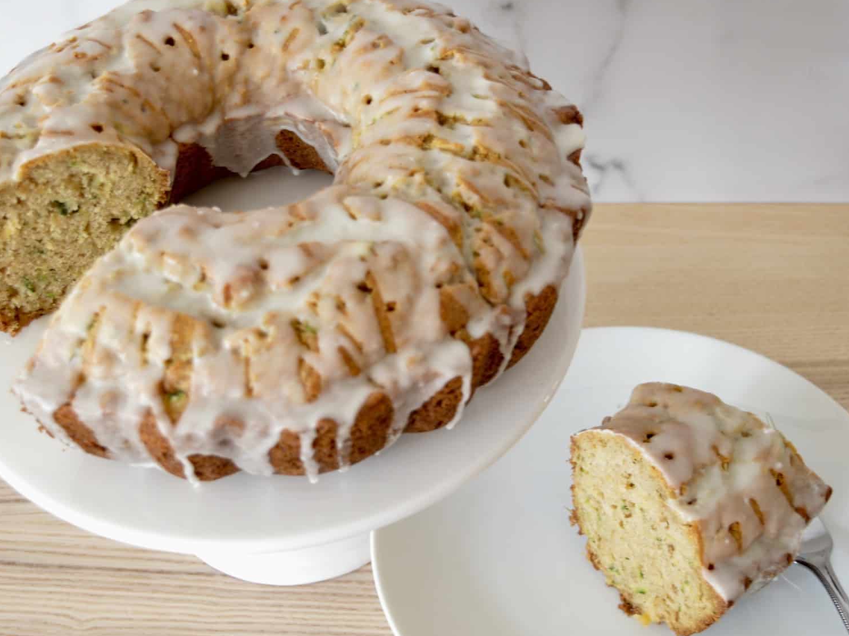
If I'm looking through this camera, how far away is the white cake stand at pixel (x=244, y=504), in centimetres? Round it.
51
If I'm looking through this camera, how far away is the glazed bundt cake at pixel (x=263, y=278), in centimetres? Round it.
50
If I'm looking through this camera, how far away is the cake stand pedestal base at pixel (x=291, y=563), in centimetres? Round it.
62
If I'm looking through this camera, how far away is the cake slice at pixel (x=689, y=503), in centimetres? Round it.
58
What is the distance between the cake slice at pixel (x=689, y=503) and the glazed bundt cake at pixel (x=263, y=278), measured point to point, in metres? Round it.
0.21
